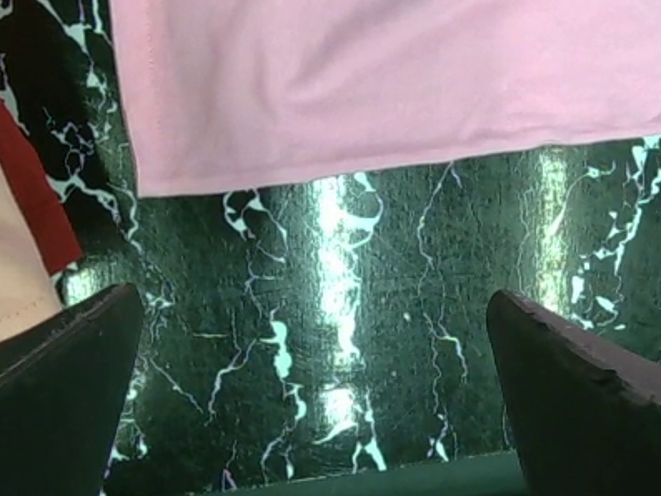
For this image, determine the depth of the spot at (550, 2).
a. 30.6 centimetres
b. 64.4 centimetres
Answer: a.
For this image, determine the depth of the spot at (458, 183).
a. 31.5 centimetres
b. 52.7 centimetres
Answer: a.
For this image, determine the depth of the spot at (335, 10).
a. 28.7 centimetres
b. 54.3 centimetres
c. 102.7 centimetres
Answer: a.
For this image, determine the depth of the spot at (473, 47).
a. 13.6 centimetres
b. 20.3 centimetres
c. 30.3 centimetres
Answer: c.
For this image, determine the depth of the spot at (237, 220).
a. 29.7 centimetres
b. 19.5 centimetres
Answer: a.
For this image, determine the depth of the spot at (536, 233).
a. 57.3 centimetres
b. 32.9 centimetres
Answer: b.
